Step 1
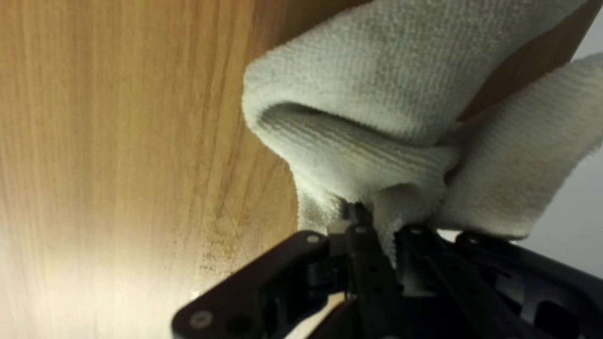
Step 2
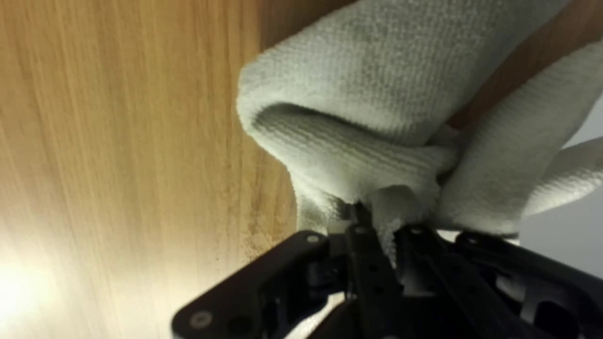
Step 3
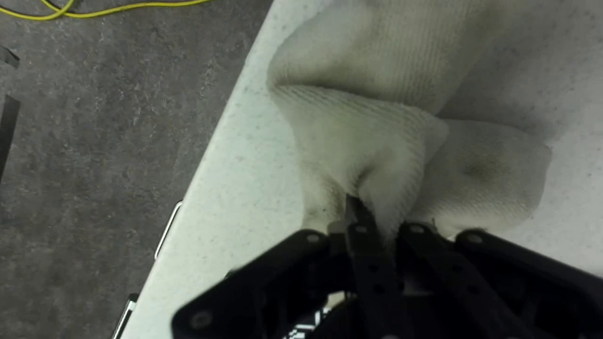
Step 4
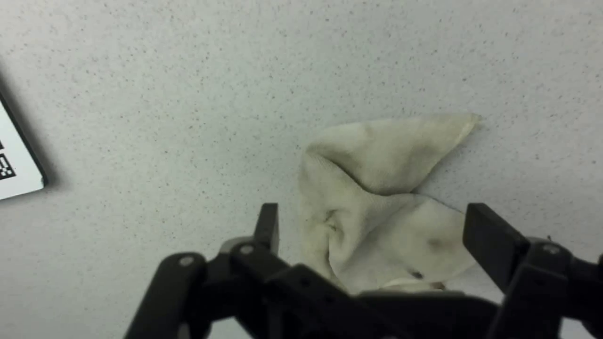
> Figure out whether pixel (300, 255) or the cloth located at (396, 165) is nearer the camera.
The cloth located at (396, 165)
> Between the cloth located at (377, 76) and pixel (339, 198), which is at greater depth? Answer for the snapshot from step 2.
Pixel (339, 198)
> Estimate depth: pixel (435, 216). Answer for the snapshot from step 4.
33.6 cm
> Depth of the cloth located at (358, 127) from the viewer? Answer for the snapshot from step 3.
14.0 cm
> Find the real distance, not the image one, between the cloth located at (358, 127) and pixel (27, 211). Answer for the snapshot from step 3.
159.3 cm
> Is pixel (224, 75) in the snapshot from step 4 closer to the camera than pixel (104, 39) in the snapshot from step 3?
Yes
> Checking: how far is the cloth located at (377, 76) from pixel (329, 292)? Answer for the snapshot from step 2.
8.4 cm
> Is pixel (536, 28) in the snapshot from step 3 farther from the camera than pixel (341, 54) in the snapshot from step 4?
No
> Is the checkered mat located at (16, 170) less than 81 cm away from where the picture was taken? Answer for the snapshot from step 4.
Yes
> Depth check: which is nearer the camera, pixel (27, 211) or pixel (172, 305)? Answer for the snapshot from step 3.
Pixel (172, 305)
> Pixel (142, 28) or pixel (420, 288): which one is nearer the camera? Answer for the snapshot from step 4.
Pixel (142, 28)
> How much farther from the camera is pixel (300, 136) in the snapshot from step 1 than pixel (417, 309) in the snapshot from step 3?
5.4 cm
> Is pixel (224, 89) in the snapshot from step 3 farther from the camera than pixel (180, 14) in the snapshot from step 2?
Yes
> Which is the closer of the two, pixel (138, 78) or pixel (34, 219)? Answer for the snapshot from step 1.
Pixel (138, 78)
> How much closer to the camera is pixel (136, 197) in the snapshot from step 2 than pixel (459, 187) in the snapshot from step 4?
12.4 cm
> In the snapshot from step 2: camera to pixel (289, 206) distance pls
19.5 cm
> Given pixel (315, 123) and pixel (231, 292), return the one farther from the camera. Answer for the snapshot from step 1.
Pixel (315, 123)
